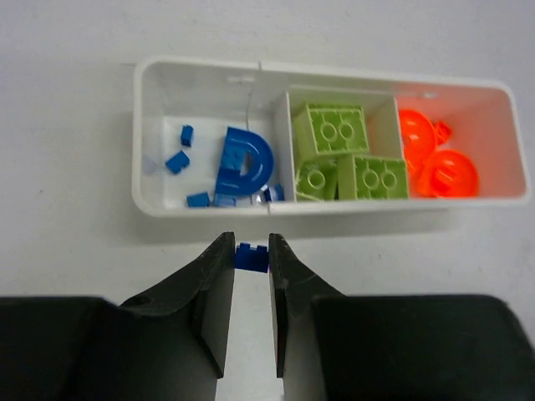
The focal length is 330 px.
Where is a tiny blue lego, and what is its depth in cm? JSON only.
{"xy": [179, 160], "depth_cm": 23.9}
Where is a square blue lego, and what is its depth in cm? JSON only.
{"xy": [199, 200], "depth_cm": 23.7}
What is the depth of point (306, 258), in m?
0.257
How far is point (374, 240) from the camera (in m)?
0.273
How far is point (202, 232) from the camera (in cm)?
24.3
